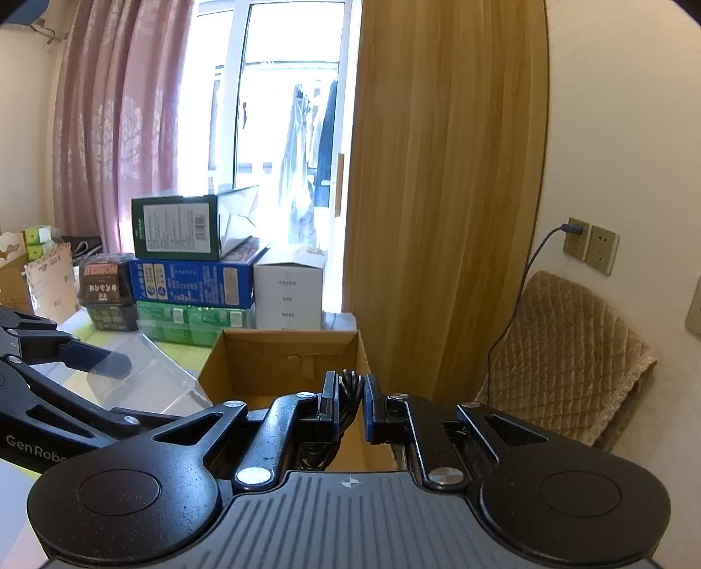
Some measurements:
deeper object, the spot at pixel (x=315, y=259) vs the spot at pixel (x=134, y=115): spot at pixel (x=134, y=115)
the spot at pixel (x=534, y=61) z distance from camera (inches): 22.4
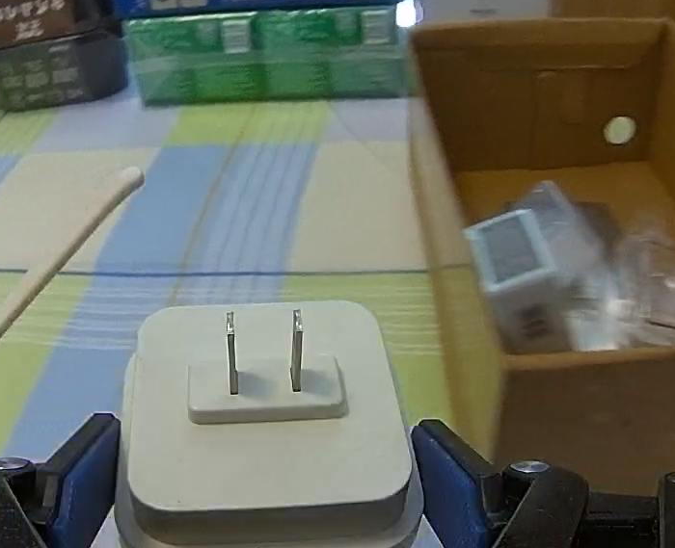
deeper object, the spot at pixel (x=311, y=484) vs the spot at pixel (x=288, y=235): spot at pixel (x=288, y=235)
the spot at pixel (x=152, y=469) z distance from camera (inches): 4.5
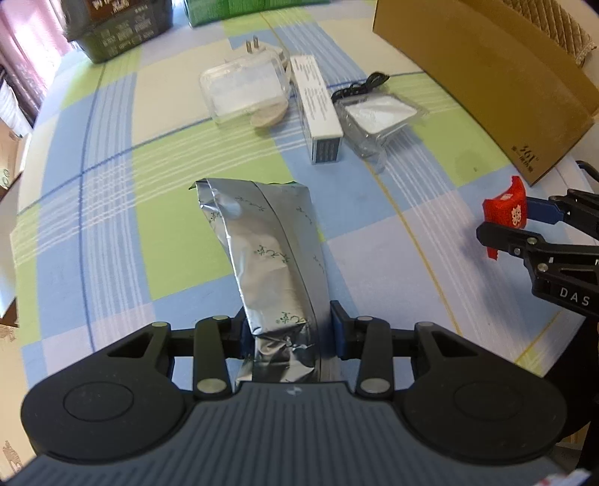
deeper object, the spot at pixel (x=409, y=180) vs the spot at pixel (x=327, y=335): spot at pixel (x=409, y=180)
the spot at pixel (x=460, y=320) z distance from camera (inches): 7.5
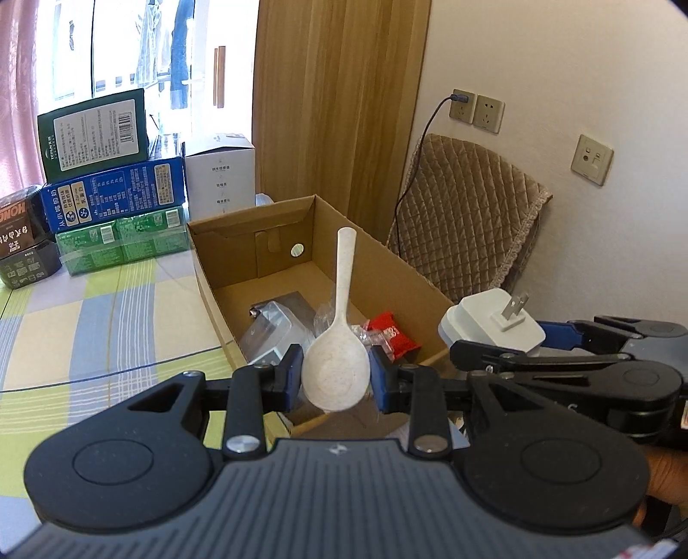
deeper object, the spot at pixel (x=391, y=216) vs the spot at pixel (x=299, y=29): spot at pixel (x=391, y=216)
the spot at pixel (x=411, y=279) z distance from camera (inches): 14.2
